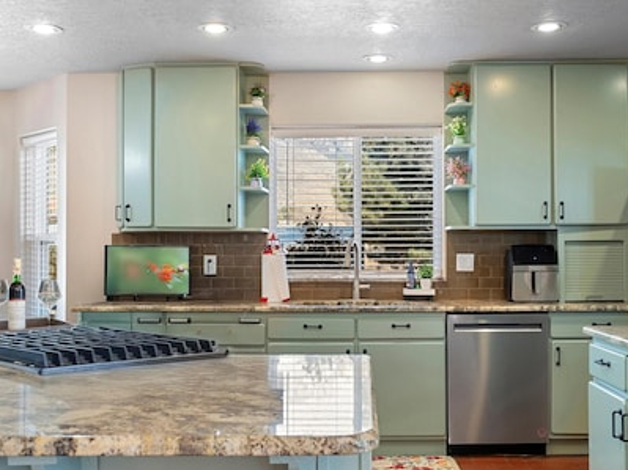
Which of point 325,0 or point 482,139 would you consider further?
point 482,139

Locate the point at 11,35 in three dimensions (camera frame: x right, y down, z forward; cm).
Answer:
(-166, -110, 427)

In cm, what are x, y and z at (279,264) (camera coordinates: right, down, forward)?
(-22, 19, 489)

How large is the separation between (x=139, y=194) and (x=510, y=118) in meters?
2.39

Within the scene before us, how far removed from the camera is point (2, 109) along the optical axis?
18.7 ft

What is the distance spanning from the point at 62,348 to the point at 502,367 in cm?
292

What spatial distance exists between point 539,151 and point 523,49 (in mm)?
631

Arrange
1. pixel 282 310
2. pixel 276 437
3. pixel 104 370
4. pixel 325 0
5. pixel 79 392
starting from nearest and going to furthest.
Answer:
1. pixel 276 437
2. pixel 79 392
3. pixel 104 370
4. pixel 325 0
5. pixel 282 310

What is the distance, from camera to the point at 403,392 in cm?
446

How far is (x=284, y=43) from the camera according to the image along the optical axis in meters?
4.39

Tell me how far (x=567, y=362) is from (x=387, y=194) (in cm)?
163

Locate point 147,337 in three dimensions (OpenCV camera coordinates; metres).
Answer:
(-0.52, 0.32, 2.42)

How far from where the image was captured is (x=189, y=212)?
192 inches

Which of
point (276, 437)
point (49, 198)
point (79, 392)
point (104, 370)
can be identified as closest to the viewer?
point (276, 437)

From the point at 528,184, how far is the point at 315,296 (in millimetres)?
1583

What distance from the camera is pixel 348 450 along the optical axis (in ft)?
4.15

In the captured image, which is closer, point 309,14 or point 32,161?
point 309,14

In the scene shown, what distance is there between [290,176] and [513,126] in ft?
5.08

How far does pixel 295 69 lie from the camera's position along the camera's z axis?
5.08m

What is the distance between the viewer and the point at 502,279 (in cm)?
503

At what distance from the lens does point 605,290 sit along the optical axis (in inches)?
180

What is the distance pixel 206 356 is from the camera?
89.6 inches

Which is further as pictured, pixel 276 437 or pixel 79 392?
pixel 79 392
